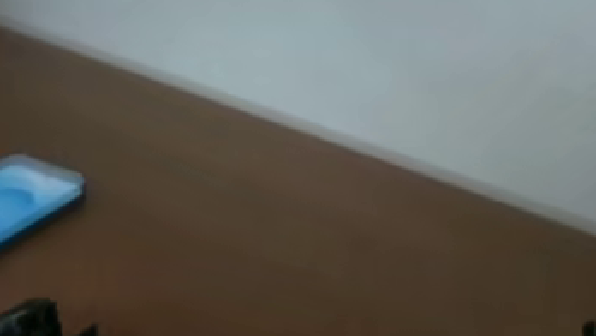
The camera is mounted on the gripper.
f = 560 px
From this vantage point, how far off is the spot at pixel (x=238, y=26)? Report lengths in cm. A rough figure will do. 66
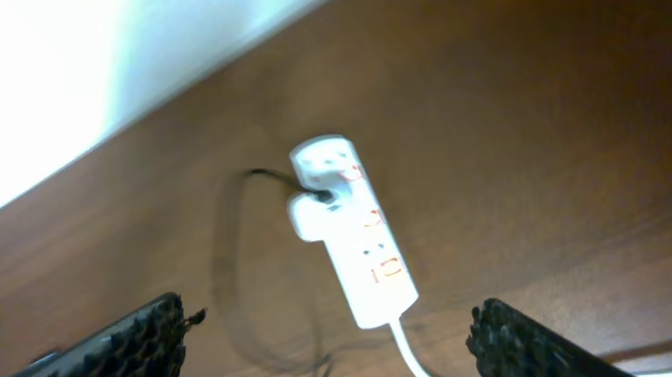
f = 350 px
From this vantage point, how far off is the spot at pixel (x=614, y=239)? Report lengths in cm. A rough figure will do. 32
